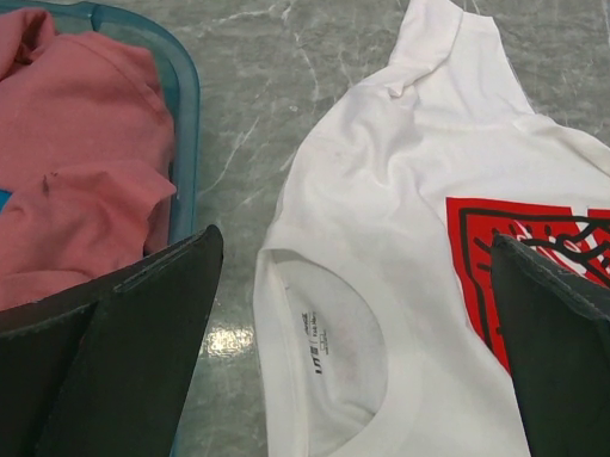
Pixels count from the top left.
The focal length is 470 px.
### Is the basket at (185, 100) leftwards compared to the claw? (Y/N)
Y

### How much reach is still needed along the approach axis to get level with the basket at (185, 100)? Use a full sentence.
Counting only the direction the gripper points, the basket at (185, 100) is ahead of the jaw tips by 16.9 cm.

